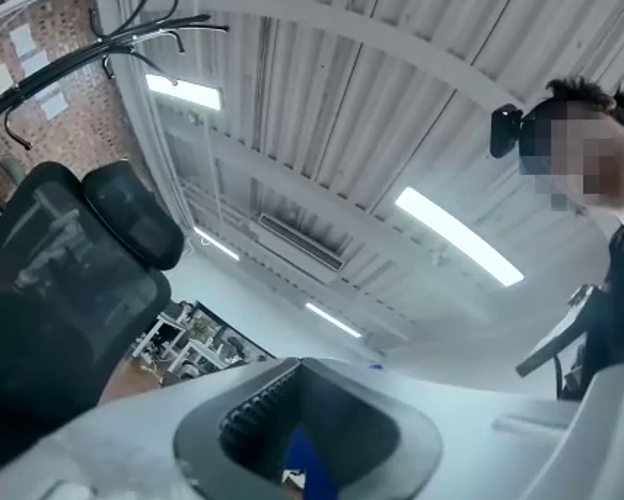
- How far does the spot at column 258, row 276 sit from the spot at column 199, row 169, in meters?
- 2.162 m
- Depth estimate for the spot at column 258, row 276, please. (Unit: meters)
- 4.056 m
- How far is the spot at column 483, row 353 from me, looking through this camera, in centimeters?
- 213.6 cm
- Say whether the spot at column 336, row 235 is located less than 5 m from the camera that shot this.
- yes
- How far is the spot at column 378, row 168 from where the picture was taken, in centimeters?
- 187.8 cm
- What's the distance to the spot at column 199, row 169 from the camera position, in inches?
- 118.5 in
